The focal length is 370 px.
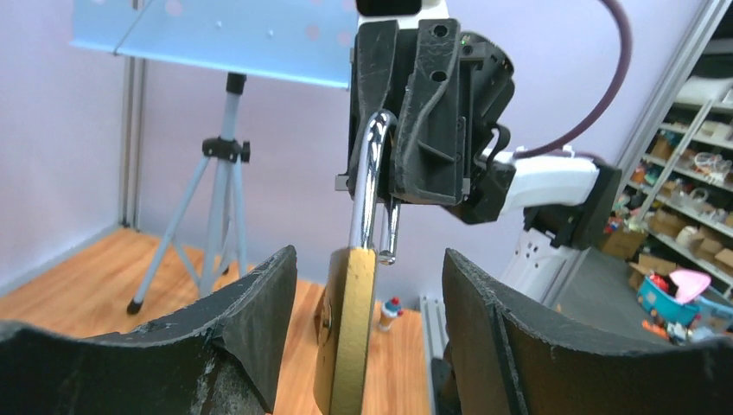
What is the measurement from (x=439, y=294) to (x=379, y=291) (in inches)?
5.93

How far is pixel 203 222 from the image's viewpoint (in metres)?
0.886

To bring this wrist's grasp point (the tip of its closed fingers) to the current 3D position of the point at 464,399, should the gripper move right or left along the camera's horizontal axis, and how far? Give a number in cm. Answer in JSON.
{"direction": "right", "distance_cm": 2.9}

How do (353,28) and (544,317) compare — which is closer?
(544,317)

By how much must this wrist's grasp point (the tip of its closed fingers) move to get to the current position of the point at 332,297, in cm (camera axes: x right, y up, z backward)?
(-1.2, -1.0, 2.9)

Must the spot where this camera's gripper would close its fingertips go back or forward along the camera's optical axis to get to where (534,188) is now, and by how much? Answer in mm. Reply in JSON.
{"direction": "forward", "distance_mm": 257}

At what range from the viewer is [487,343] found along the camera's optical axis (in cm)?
9.1

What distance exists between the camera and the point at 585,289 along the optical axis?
340.4 centimetres

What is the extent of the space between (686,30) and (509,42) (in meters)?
0.326

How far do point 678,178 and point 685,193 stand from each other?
23.3 centimetres

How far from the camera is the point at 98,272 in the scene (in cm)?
68.7

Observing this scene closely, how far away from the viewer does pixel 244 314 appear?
0.278 ft

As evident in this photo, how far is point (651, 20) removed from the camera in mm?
691

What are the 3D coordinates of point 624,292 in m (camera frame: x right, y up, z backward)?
(2.429, -0.790, -3.580)

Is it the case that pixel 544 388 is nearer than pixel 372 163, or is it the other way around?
pixel 544 388

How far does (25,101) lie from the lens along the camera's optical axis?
0.567 metres

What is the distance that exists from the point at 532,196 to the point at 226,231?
0.522 meters

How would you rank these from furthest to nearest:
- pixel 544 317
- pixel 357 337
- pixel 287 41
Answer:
pixel 287 41 > pixel 357 337 > pixel 544 317

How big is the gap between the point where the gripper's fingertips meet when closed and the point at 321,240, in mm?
750

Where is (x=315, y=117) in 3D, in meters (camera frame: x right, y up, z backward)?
(-0.120, 0.196, -0.781)

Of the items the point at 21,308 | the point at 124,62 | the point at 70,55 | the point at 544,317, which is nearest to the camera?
the point at 544,317

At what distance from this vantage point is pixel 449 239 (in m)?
0.870

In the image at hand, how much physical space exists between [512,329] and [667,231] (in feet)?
17.284

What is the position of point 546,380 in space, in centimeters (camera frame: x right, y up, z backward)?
(2.8, -2.8, -6.1)

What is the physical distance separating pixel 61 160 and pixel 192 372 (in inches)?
32.03

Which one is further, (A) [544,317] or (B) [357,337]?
(B) [357,337]

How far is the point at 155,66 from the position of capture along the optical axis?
2.510 feet
